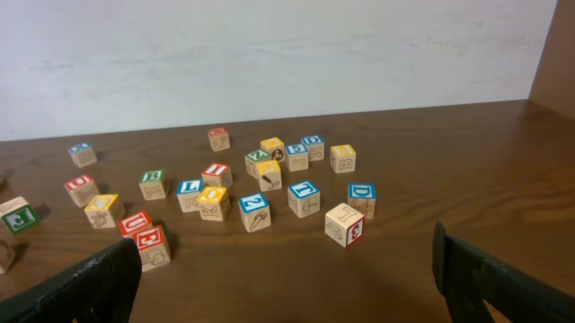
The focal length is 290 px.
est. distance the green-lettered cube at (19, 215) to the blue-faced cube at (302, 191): 35.3 centimetres
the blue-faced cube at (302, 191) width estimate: 4.2 centimetres
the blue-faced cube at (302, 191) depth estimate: 35.0 centimetres
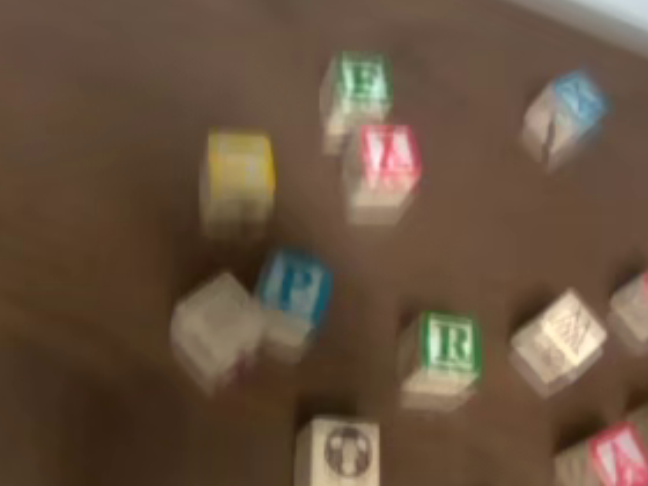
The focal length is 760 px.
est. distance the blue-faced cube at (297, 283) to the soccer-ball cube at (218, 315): 4.0 centimetres
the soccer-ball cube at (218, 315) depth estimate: 32.1 centimetres
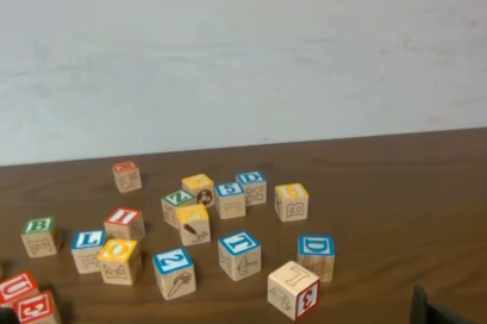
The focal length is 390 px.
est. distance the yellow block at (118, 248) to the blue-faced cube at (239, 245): 11.1 centimetres
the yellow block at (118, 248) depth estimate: 35.4 centimetres
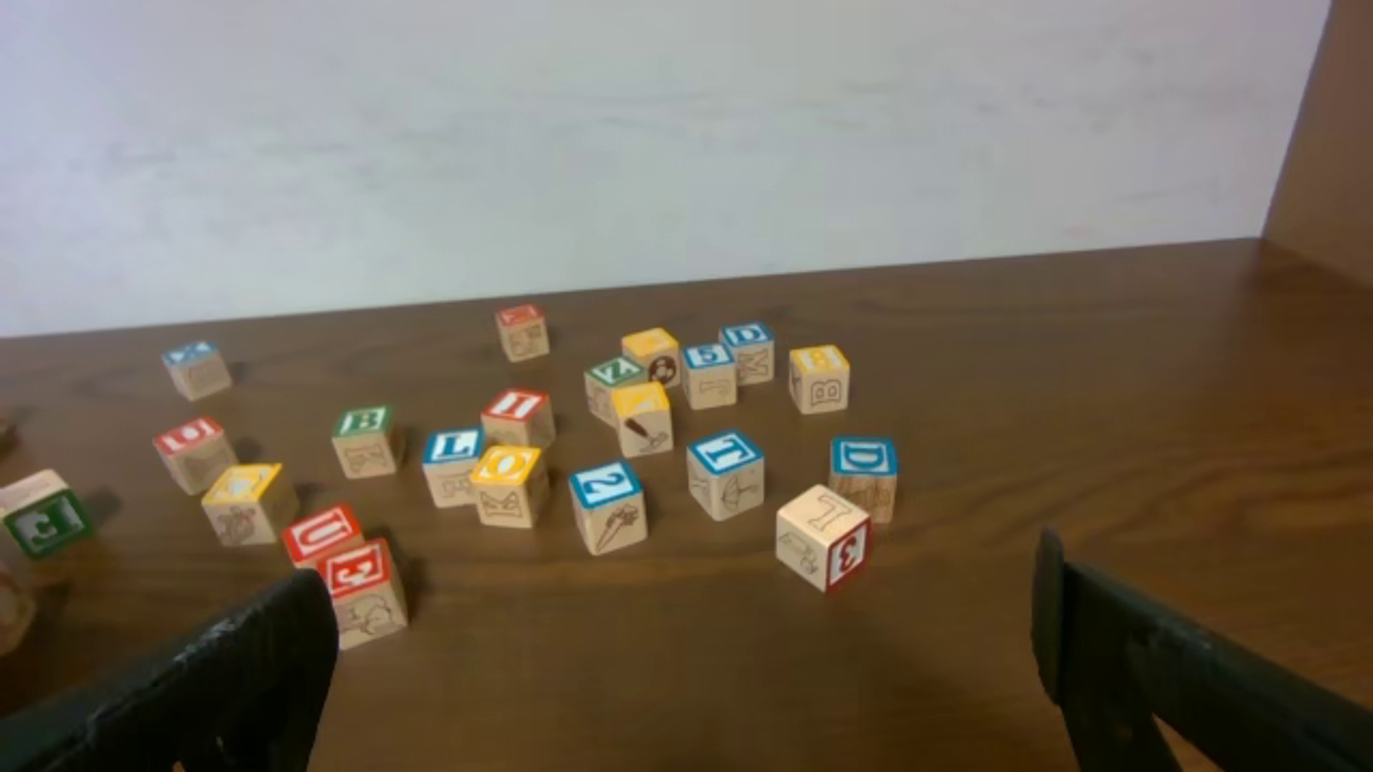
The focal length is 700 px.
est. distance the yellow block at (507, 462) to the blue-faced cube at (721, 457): 10.9 centimetres
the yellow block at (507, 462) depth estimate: 35.4 centimetres
